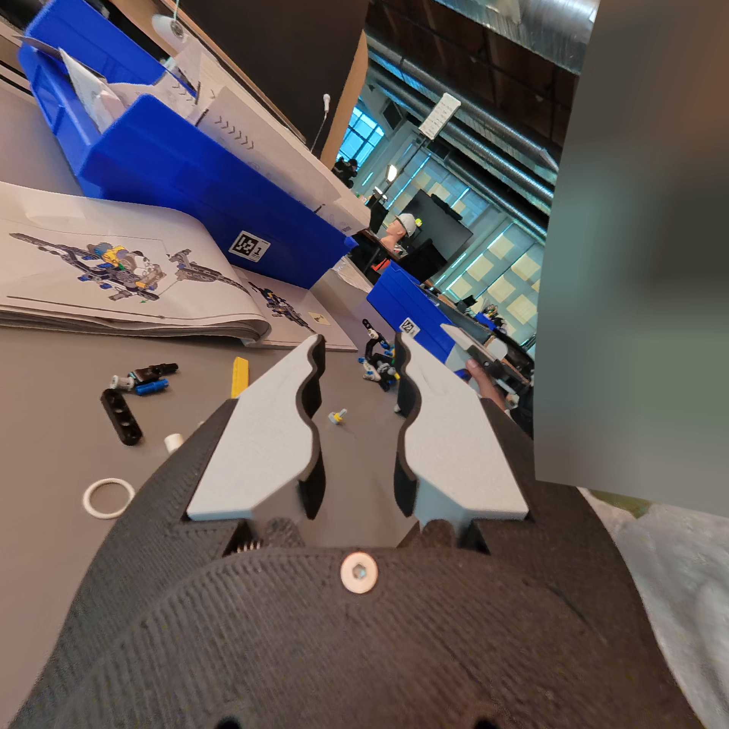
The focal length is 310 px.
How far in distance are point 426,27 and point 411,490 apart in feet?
20.741

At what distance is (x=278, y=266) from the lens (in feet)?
1.301

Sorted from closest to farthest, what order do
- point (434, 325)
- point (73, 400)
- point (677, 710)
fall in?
1. point (677, 710)
2. point (73, 400)
3. point (434, 325)

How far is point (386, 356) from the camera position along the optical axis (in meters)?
0.422

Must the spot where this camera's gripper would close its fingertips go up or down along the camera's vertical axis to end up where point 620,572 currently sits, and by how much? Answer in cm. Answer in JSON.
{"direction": "down", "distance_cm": 5.1}

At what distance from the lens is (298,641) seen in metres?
0.043

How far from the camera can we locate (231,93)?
22.7 centimetres

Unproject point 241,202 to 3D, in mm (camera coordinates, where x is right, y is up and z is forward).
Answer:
(-119, 157, 296)

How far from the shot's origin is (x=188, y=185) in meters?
0.259

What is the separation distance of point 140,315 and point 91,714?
198 mm

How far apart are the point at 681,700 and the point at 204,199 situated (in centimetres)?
35.7

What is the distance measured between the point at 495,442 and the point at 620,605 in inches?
1.39

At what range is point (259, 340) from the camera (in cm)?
26.7

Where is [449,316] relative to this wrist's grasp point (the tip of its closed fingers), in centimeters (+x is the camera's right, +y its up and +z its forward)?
(19.0, 9.3, 53.1)

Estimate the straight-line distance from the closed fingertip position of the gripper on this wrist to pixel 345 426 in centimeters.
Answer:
14.8

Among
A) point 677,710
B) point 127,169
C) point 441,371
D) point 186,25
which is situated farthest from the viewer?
point 186,25

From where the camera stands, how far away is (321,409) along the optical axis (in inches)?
10.75

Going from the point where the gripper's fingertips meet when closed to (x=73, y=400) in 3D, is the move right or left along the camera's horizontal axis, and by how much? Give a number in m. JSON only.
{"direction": "left", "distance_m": 0.133}

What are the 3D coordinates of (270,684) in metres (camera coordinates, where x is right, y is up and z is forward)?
(-0.012, -0.041, 0.039)

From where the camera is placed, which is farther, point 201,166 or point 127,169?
point 201,166

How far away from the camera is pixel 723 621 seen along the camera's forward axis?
174 mm

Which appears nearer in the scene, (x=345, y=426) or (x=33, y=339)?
(x=33, y=339)

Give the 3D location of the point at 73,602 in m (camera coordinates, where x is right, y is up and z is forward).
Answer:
(-0.083, -0.068, 0.087)

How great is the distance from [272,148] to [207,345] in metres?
0.188

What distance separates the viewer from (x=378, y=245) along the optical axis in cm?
275.0

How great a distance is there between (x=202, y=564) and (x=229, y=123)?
12.15 inches

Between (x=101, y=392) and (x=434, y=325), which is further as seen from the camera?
(x=434, y=325)
